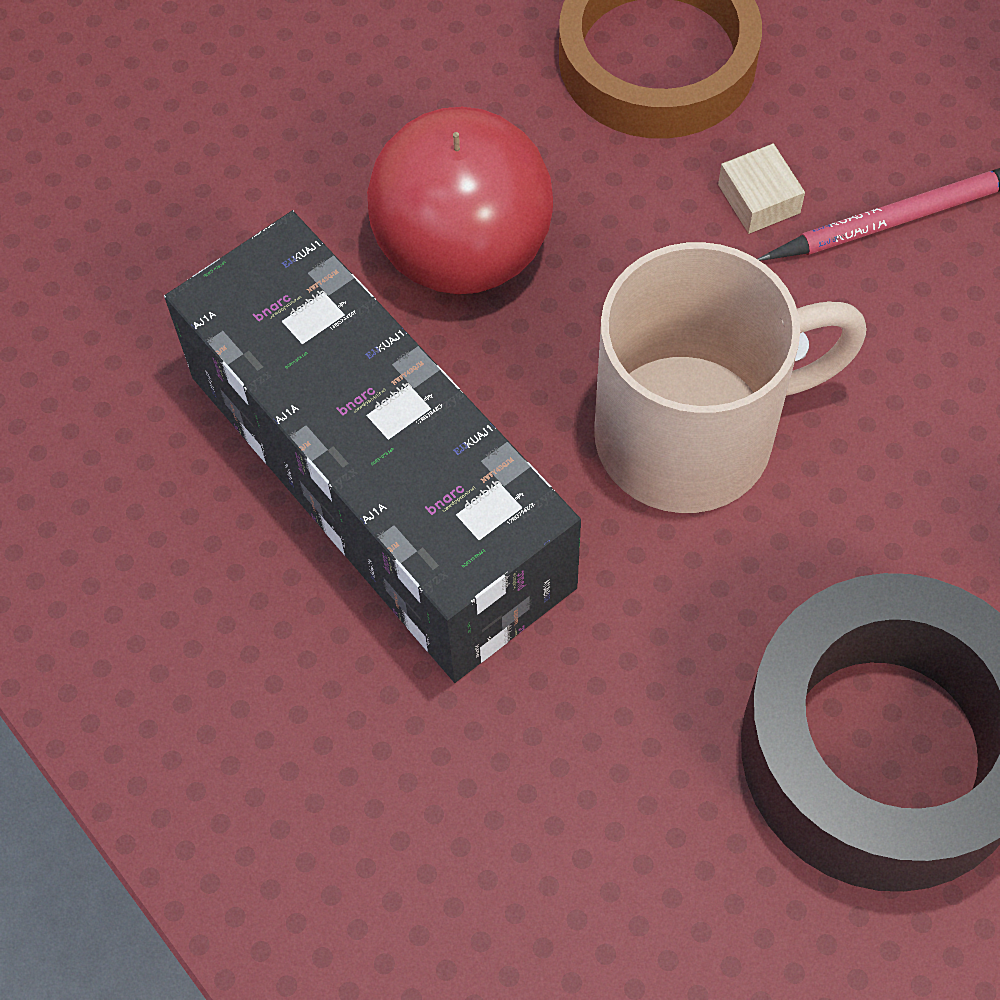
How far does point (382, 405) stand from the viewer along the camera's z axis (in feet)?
2.37

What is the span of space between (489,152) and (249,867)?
1.035ft

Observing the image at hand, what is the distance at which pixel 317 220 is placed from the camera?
0.85 m

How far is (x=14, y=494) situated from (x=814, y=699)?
0.36m

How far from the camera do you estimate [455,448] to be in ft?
2.34

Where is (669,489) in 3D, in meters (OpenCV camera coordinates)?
(0.072, -0.004, 0.758)

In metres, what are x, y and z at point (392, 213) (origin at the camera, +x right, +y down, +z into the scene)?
(-0.047, -0.124, 0.776)

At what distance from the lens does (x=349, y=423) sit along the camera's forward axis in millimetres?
718

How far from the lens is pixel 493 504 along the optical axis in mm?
701

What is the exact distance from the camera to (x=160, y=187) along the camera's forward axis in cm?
85.6

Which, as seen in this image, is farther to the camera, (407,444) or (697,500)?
(697,500)

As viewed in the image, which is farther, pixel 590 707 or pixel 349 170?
pixel 349 170

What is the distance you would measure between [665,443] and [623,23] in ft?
0.90

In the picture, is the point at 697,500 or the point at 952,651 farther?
the point at 697,500

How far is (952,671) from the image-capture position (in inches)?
28.44

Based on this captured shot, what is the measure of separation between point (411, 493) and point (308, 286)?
0.348 ft

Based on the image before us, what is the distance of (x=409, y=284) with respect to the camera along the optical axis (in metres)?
0.83
